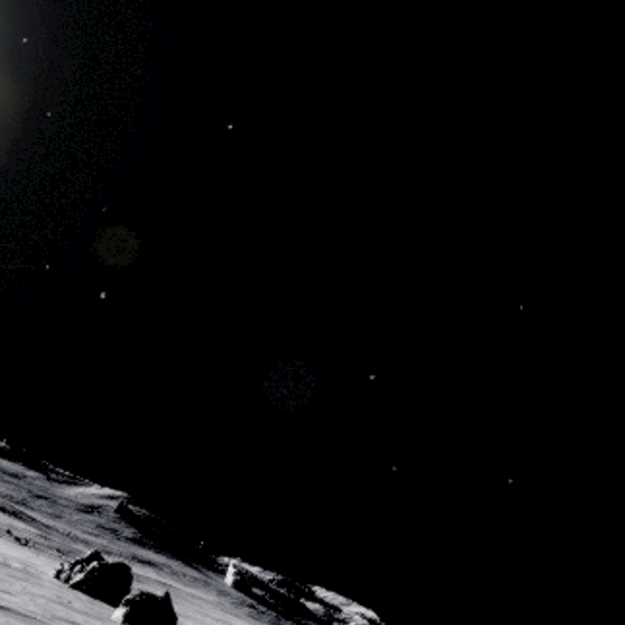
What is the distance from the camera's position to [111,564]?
16556mm

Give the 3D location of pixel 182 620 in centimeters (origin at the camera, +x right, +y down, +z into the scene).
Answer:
(-515, 1186, 2317)

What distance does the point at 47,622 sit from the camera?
617 cm

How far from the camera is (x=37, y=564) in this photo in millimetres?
20080

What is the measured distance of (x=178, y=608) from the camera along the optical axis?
1113 inches

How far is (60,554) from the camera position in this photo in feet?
96.3

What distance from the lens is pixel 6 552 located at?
19657 mm

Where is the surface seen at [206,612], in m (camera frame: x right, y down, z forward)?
(-6.06, 16.37, 33.07)

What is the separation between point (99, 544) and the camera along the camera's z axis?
64.9 metres

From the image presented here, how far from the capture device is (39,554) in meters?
25.0

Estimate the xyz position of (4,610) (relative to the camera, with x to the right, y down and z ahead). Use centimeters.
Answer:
(-308, 300, 569)

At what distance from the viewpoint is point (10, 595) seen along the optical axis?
736cm
